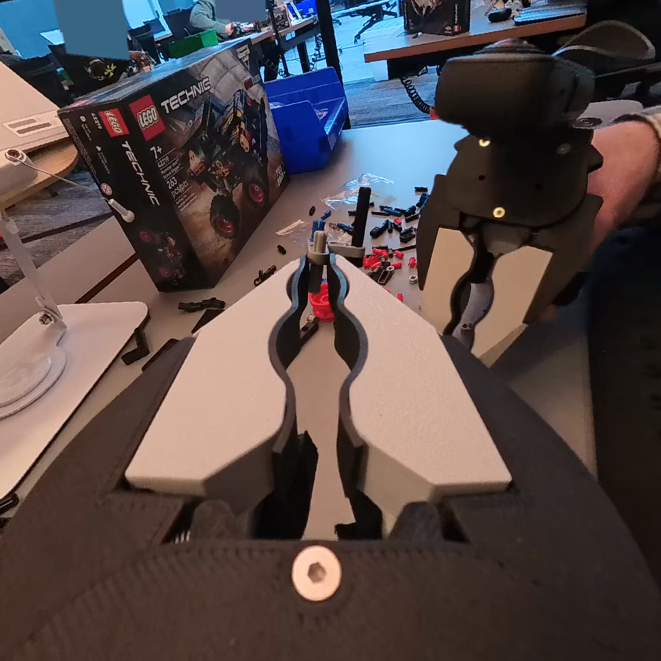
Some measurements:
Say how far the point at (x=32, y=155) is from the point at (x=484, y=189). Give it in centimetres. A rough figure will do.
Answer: 35
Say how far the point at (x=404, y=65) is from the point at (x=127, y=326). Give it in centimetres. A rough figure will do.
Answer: 168
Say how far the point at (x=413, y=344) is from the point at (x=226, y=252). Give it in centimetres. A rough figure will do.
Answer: 38
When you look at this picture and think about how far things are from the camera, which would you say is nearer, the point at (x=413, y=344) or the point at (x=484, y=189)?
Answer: point at (x=413, y=344)
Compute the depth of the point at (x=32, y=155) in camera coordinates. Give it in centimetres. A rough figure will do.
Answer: 31
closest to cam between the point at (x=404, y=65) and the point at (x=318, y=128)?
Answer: point at (x=318, y=128)
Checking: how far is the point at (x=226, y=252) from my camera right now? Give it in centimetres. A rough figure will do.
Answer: 43
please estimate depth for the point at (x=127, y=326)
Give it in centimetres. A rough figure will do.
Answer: 39
